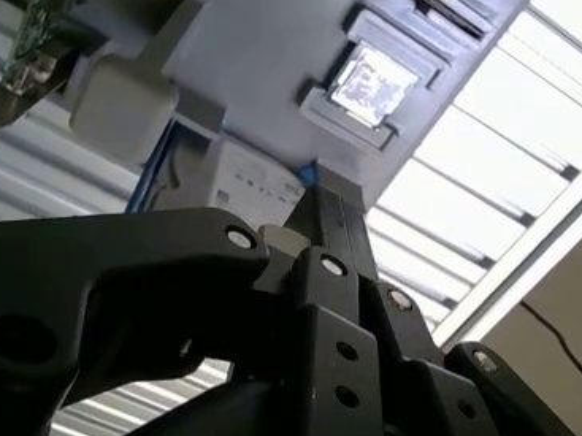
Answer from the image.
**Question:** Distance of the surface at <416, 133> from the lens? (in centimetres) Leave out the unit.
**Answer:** 36.0

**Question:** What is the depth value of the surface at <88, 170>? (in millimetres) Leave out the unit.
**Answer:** 382

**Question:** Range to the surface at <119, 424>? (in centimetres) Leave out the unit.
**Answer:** 49.1

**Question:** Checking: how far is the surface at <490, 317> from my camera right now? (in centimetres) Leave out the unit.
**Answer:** 43.7

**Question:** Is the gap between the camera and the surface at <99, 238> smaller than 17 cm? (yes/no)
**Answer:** Yes.

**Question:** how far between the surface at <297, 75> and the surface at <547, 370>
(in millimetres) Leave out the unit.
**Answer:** 1461

